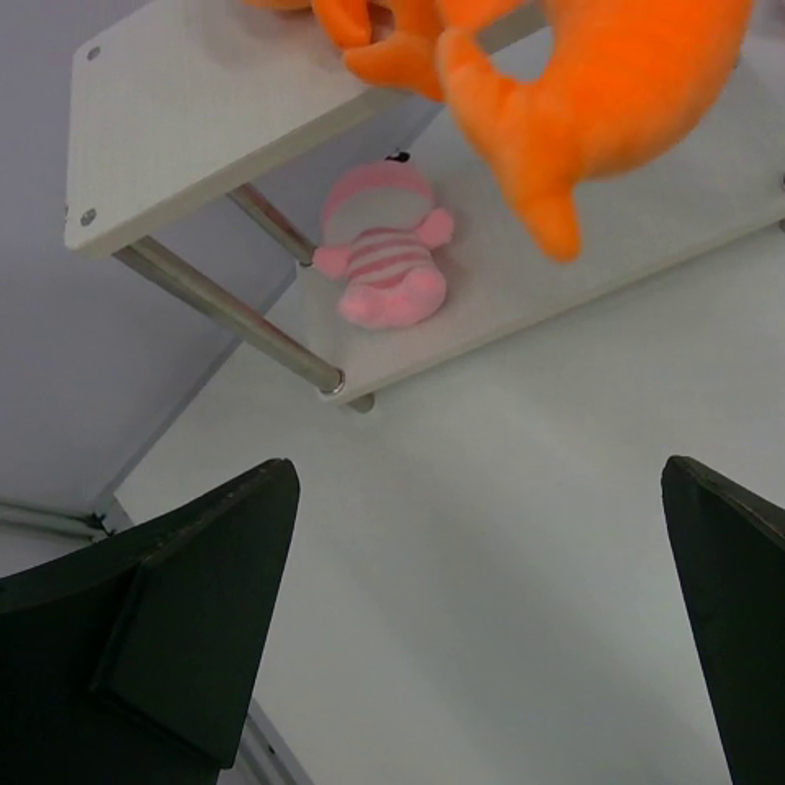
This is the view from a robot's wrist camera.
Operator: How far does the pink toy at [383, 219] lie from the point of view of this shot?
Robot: 0.601 m
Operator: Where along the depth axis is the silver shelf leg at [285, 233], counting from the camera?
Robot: 0.656 m
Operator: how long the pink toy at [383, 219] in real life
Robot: 0.167 m
